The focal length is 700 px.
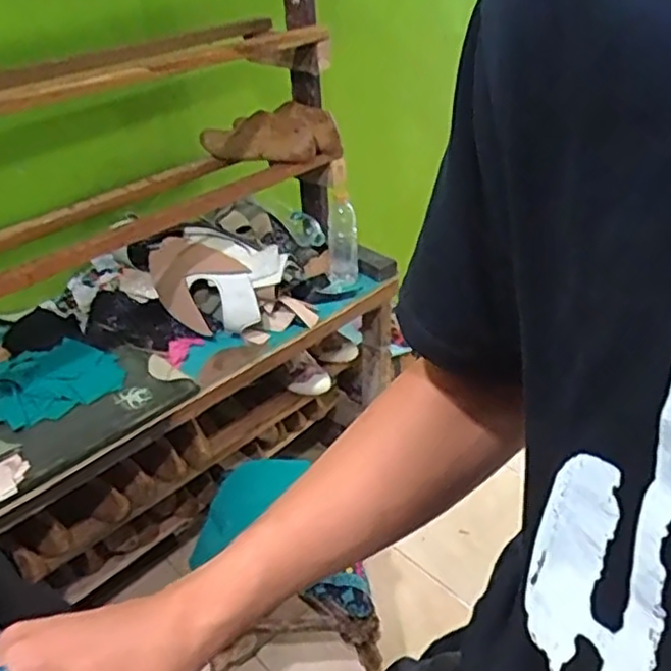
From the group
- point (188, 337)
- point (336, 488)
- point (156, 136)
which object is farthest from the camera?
point (156, 136)

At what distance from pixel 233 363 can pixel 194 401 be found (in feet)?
0.32

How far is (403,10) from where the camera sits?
5.619 ft

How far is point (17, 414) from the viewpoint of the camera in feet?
3.51

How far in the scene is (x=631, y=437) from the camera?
0.25 meters

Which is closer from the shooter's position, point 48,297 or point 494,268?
point 494,268

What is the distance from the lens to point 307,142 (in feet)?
4.09

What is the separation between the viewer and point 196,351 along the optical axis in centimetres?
120.7

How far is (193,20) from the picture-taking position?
4.471ft

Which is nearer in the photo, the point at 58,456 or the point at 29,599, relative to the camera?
the point at 58,456

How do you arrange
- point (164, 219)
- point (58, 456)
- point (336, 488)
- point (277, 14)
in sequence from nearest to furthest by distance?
point (336, 488) → point (58, 456) → point (164, 219) → point (277, 14)

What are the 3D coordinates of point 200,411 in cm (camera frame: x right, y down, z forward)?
(-22.5, 12.6, 116.0)

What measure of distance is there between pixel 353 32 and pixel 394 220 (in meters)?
0.53

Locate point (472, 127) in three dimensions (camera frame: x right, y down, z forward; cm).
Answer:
(6.2, -9.3, 31.4)

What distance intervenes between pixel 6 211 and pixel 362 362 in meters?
0.78

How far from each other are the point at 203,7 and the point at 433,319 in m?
1.21

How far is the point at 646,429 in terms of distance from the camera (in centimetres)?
24.2

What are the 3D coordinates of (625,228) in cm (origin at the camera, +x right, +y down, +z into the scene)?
(10.0, -3.7, 24.0)

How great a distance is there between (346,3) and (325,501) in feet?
4.63

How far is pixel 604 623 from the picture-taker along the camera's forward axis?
267 mm

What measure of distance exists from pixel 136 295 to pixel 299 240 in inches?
14.53

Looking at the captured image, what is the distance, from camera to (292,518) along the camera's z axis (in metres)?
0.40

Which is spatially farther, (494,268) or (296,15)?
(296,15)
